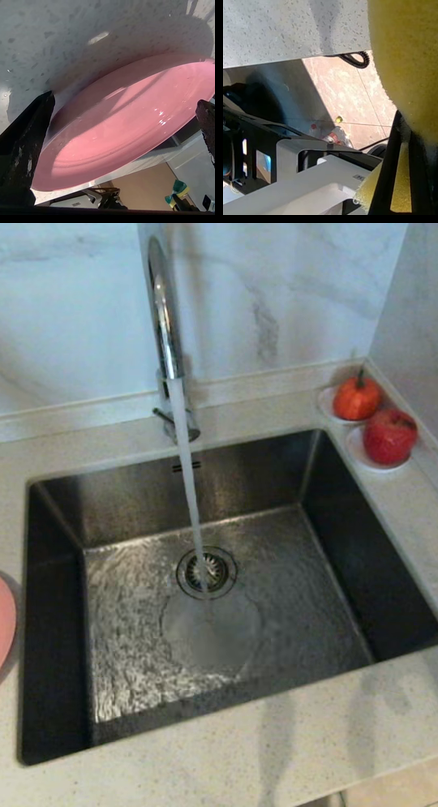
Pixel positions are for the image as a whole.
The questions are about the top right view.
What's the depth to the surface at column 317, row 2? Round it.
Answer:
12 inches from the camera.
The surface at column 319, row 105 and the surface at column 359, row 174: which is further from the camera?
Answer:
The surface at column 319, row 105 is the farther one.
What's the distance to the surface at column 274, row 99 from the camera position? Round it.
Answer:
That's 95 inches.
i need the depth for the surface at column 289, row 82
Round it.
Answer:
That's 85 inches.
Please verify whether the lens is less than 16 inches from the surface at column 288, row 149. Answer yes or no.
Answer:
No.
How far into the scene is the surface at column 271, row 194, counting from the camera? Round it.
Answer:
It's about 15 inches away.
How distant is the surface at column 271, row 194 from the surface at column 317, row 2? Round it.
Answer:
Just about 8 inches.
